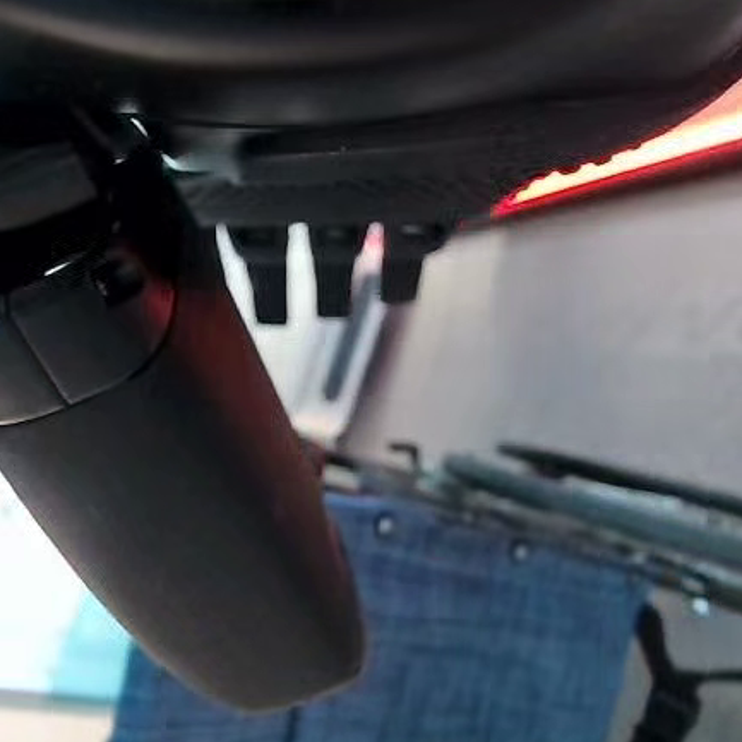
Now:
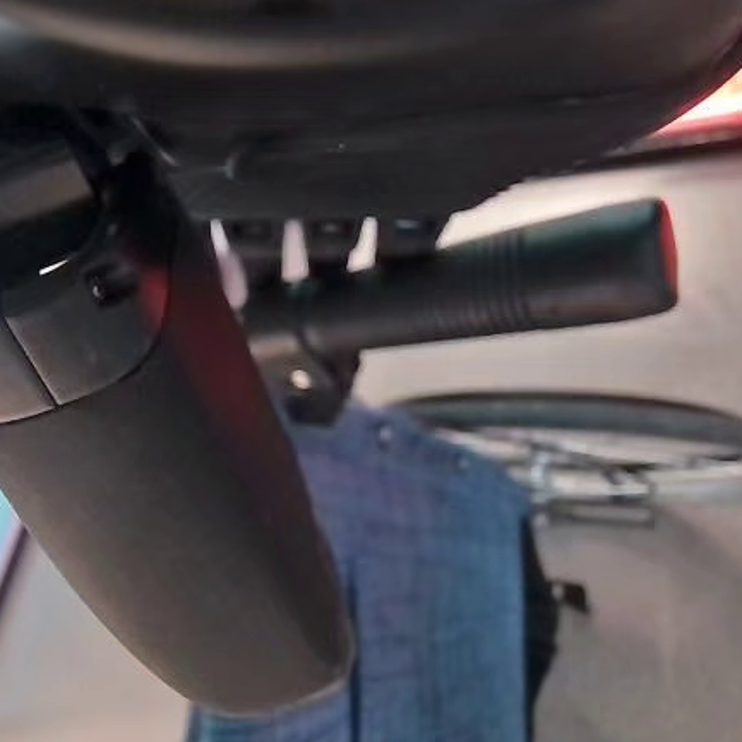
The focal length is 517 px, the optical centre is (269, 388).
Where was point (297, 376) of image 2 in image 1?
hidden
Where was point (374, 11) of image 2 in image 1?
on the gripper
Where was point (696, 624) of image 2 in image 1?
out of view
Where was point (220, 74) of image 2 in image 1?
on the gripper
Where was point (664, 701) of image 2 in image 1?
out of view
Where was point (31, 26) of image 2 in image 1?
on the gripper
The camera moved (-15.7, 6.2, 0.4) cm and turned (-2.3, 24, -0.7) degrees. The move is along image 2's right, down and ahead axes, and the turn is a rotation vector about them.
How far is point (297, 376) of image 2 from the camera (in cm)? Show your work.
Same point in image 1: hidden, so can't triangulate
Depth by eye ~ 17.2 cm
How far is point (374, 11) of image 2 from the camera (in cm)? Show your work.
Same point in image 1: it moves with the camera, so can't triangulate
Depth by eye ~ 4.6 cm
